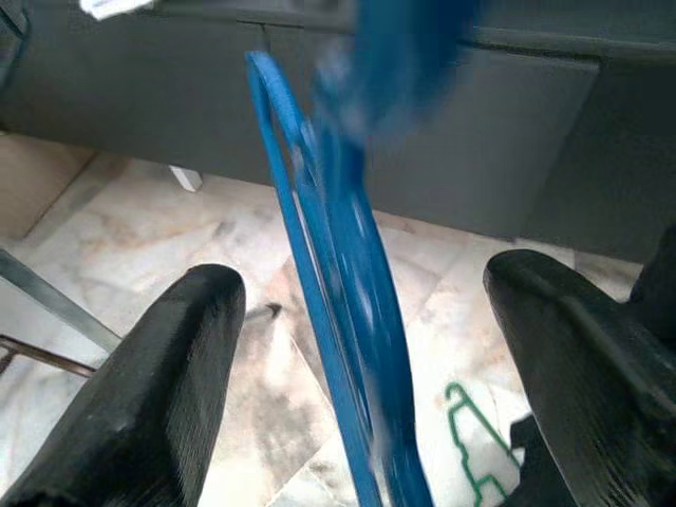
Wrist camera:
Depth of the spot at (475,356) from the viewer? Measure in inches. 32.1 inches
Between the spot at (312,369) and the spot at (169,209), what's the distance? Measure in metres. 0.549 metres
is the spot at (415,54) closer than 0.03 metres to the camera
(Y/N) N
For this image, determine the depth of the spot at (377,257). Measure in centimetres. 8.2 centimetres
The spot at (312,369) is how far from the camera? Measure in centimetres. 83.3 centimetres
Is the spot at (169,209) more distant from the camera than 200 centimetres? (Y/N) N
